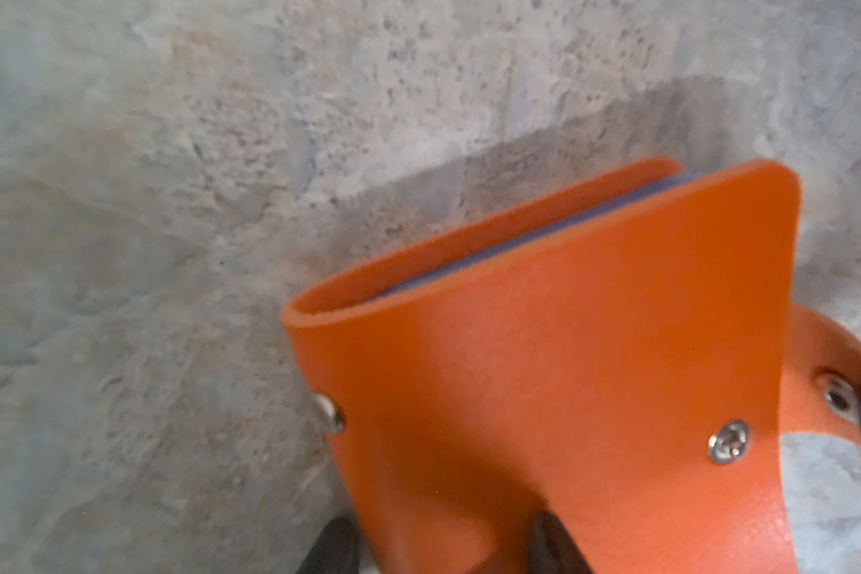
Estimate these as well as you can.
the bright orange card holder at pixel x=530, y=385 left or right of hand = Right
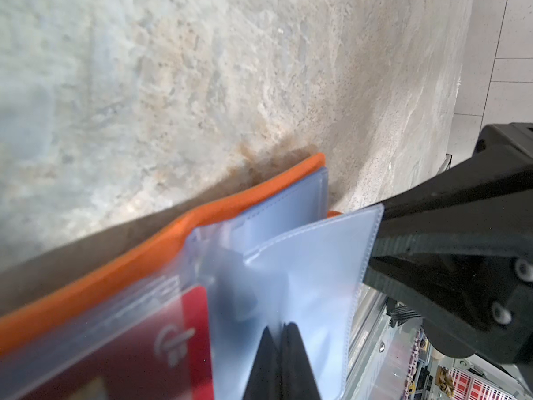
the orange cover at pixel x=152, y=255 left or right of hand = Left
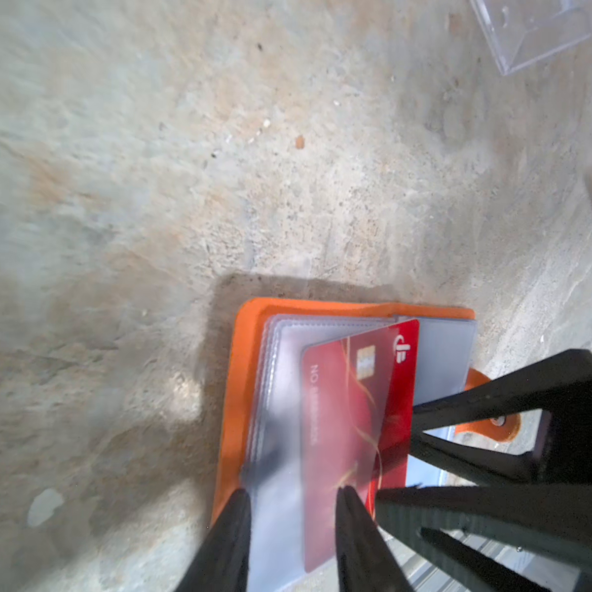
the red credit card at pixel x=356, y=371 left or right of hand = Right
